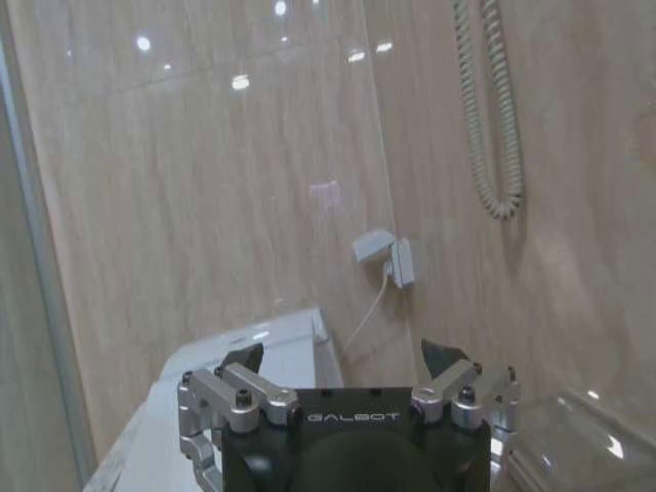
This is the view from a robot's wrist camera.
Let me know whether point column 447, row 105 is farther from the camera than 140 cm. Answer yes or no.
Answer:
no
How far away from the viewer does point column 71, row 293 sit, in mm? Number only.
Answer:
1043
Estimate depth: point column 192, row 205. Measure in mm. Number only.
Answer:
1062
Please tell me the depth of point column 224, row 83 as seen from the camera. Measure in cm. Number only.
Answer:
106.8
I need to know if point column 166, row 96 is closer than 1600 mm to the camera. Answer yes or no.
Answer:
yes
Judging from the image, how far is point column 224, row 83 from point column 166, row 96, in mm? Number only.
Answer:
190
